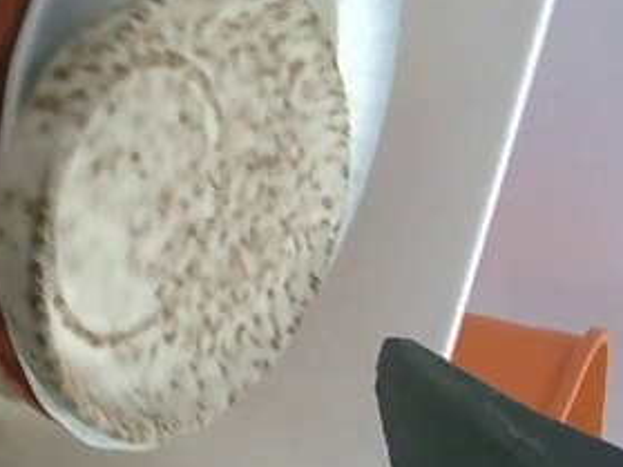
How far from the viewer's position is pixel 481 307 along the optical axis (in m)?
0.923

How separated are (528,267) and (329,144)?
0.571 metres

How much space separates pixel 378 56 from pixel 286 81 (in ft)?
0.224

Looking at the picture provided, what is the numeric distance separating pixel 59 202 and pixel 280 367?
0.706ft

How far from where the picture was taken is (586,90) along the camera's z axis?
57.1cm

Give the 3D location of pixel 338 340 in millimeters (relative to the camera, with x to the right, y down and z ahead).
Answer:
(10, 43, 359)

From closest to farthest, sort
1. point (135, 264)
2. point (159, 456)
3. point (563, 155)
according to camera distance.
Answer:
point (135, 264) < point (159, 456) < point (563, 155)

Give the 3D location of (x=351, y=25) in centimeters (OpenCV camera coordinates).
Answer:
(1.2, -6.5, 28.2)

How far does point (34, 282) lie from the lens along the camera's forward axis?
0.165 metres

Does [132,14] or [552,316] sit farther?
[552,316]

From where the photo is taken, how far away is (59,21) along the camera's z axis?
16.3cm

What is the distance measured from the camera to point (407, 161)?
0.364 meters

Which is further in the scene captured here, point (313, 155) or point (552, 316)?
point (552, 316)

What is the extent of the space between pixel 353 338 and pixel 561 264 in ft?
1.503

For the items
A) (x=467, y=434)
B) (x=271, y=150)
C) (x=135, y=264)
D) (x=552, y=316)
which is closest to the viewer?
(x=467, y=434)

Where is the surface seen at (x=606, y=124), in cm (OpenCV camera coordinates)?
(18.3, -6.9, 59.2)

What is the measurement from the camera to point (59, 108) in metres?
0.160

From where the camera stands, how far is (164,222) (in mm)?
199

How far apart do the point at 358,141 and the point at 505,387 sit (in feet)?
1.252

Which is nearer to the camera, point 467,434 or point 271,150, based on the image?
point 467,434

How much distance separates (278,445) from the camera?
1.151 feet

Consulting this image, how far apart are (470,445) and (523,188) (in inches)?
23.84

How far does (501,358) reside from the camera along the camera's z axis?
0.662 metres
